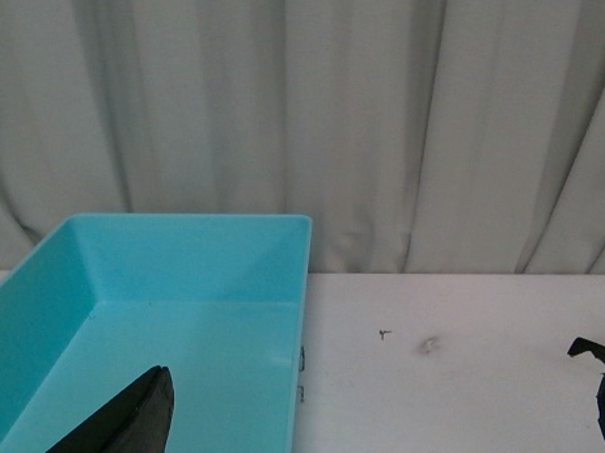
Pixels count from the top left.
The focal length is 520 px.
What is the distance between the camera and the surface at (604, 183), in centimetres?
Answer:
52 centimetres
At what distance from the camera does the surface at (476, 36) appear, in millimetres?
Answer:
446 millimetres
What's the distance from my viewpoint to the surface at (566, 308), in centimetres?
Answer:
54 centimetres
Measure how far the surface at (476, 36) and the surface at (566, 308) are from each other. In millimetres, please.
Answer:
301 millimetres
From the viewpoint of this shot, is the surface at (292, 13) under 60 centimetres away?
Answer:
Yes
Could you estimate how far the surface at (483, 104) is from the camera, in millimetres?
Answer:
477 millimetres
